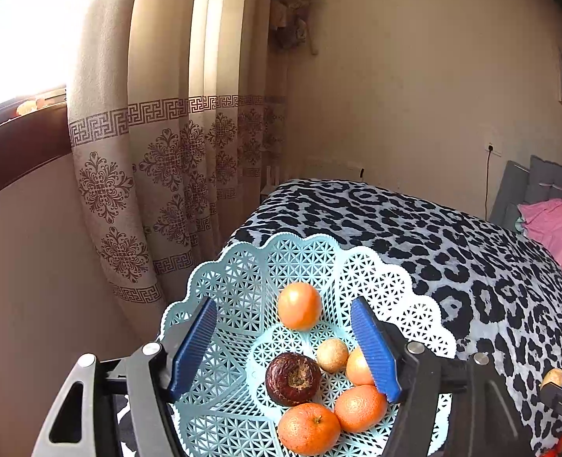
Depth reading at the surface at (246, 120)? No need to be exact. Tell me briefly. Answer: Roughly 1.08 m from the viewpoint.
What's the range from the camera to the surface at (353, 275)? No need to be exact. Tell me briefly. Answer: Depth: 0.22 m.
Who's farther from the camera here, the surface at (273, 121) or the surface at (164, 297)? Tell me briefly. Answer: The more distant is the surface at (273, 121).
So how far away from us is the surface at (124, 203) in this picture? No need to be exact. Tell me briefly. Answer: Somewhere near 0.39 m.
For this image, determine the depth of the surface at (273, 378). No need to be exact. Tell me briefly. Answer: 0.14 m from the camera.
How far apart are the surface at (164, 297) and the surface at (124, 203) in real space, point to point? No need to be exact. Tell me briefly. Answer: ~0.28 m
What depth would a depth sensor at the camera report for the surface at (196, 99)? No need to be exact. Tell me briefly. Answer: About 0.59 m from the camera.
